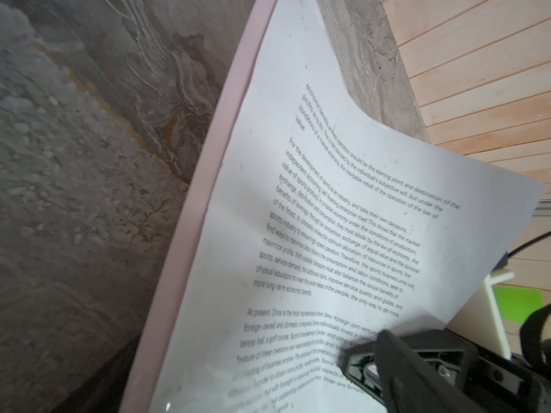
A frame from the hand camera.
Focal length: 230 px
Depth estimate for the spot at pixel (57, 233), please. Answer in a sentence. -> The z-distance from the camera to the spot at pixel (57, 233) is 7.8 centimetres.
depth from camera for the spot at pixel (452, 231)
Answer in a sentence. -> Relative to the camera, the spot at pixel (452, 231) sits at a depth of 17.2 centimetres.
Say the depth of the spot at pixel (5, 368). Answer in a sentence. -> The camera's distance to the spot at pixel (5, 368) comes out to 6.7 centimetres.
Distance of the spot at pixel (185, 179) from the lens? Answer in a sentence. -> In this image, the depth of the spot at pixel (185, 179) is roughly 11.4 centimetres.
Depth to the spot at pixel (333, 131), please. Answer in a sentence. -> The camera's distance to the spot at pixel (333, 131) comes out to 16.3 centimetres.
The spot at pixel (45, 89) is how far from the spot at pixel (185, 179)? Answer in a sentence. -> A string stretched from the spot at pixel (185, 179) to the spot at pixel (45, 89) would measure 5.7 centimetres.
